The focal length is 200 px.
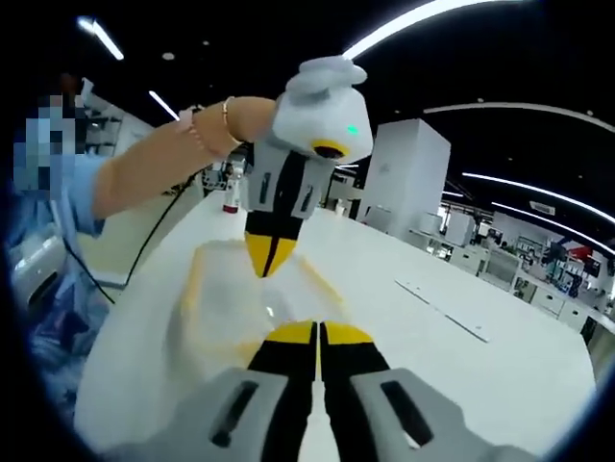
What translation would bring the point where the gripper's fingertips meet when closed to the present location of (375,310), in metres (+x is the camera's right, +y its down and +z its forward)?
(0.088, 0.080, 0.199)

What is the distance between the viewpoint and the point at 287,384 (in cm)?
5.2

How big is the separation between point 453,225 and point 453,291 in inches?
83.42

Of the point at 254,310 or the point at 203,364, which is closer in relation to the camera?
the point at 203,364

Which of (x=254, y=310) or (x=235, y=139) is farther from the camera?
(x=254, y=310)

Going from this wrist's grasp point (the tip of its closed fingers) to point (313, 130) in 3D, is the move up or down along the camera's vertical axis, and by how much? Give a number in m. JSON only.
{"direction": "up", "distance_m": 0.120}

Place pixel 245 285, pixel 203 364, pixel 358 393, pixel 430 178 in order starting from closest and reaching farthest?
pixel 358 393, pixel 203 364, pixel 245 285, pixel 430 178

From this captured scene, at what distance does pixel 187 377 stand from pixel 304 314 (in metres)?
0.186

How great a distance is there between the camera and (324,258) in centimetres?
54.9

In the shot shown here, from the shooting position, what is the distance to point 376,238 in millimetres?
1098

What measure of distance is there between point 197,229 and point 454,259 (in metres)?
2.529

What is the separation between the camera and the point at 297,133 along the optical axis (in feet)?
0.401

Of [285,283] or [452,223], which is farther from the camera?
[452,223]

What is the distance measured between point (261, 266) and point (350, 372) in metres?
0.142

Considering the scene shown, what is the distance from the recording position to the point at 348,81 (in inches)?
3.99

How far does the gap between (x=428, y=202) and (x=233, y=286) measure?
3509 mm

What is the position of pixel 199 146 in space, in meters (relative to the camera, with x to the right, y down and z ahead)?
(-0.138, -0.100, 0.190)

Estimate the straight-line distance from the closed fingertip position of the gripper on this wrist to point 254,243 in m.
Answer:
0.095

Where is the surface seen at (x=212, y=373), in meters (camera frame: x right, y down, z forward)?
(-0.096, 0.128, 0.133)

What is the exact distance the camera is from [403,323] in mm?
295

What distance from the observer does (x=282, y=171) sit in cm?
17.2

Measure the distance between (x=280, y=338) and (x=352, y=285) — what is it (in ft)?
1.136

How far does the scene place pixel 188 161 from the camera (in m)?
0.197

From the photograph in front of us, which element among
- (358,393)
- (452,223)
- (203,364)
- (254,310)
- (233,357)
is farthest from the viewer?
(452,223)

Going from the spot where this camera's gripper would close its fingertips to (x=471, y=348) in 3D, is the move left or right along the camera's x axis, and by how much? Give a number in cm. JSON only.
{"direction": "right", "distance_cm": 24.7}

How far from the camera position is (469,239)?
2.071 meters

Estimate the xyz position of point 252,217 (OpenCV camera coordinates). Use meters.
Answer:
(-0.057, -0.014, 0.168)
